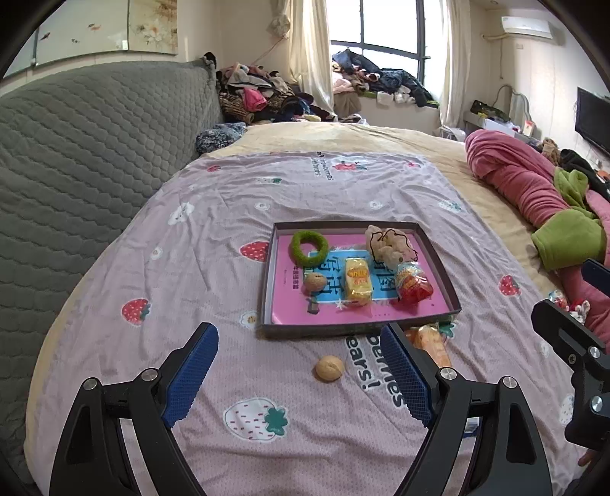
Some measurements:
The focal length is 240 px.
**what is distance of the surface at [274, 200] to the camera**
566 mm.

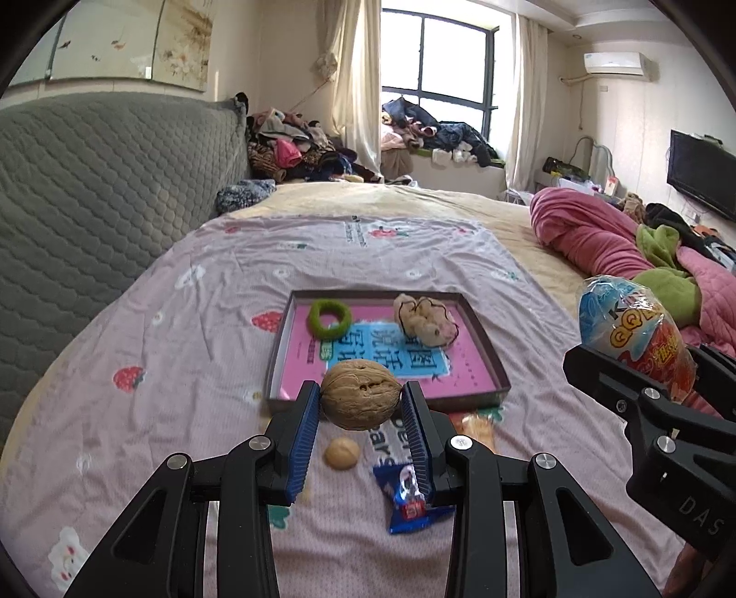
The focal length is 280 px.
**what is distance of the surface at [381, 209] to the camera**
1087 mm.

